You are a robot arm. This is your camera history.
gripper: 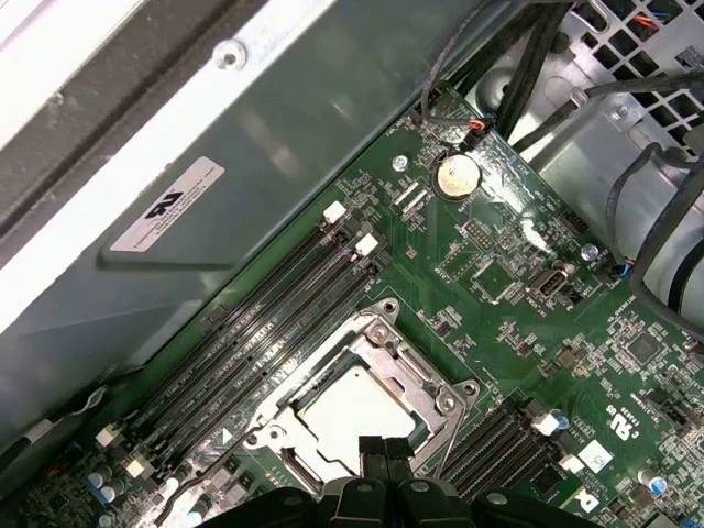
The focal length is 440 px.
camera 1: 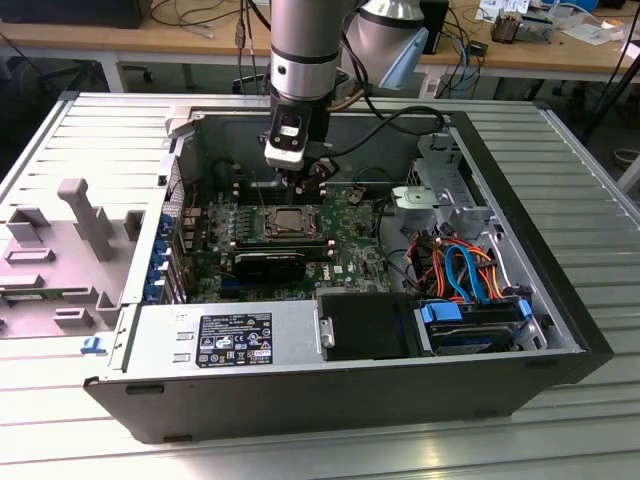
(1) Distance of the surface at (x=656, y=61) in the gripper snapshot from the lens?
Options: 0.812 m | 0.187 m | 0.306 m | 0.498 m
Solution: 0.187 m
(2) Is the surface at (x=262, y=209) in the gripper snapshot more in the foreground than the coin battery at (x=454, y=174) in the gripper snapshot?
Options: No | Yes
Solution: Yes
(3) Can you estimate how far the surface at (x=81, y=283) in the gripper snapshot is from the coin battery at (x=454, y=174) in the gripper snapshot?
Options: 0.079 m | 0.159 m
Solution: 0.159 m
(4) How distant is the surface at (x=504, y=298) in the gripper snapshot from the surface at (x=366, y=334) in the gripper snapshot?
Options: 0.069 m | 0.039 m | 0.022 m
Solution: 0.069 m
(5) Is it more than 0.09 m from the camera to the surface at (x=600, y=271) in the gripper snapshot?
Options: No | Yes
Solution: Yes
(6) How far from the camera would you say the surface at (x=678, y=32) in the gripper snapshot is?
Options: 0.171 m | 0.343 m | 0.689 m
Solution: 0.171 m
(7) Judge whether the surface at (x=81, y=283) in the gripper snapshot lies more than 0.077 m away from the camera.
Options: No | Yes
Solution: Yes
